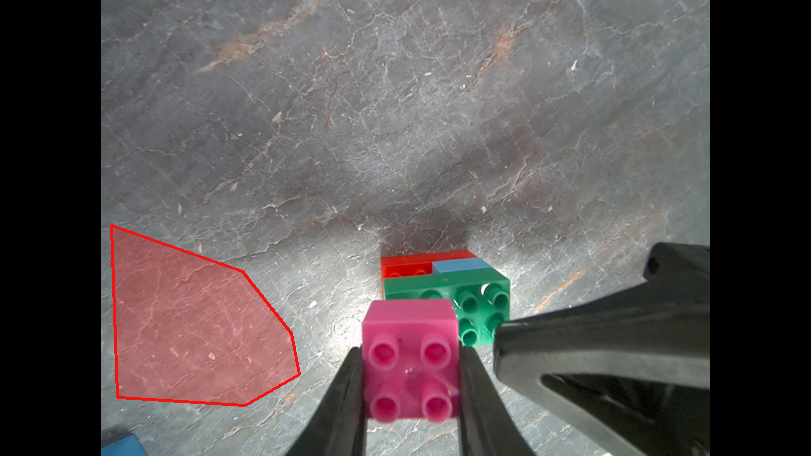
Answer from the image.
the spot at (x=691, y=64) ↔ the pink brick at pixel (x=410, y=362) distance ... 28.5 cm.
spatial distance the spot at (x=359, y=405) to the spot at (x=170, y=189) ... 16.0 cm.
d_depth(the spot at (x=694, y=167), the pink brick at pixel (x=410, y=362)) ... 11.8 cm.
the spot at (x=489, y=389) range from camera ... 7.2 cm.
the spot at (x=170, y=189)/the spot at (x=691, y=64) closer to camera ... The spot at (x=170, y=189).
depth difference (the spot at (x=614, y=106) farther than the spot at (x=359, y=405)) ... 10.5 cm.
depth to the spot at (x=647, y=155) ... 19.3 cm.
